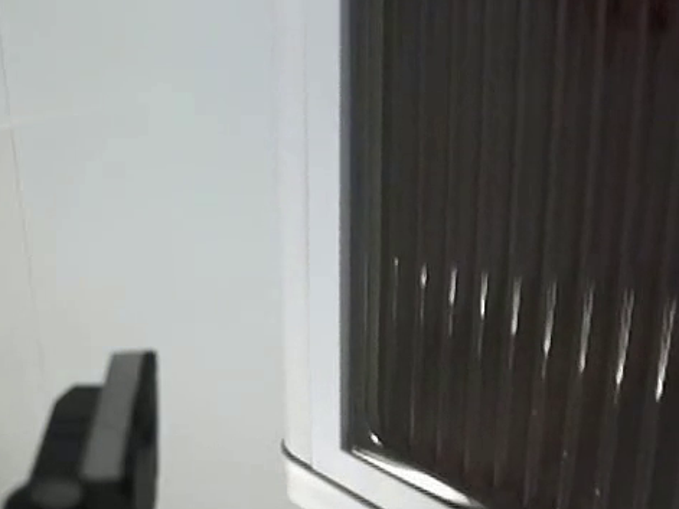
### How far away does the spot at pixel (591, 134) sit from the point where this was shot? A rough figure will do.
approx. 283 mm

### From the spot at pixel (506, 374), how far is the spot at pixel (659, 134)? A rough figure will do.
approx. 89 mm

### is the spot at pixel (659, 134) more distant from the lens than the spot at pixel (506, 374)
no

### Judging from the image, how far is the spot at pixel (326, 506) from the spot at pixel (636, 459)? A rough figure will do.
approx. 137 mm

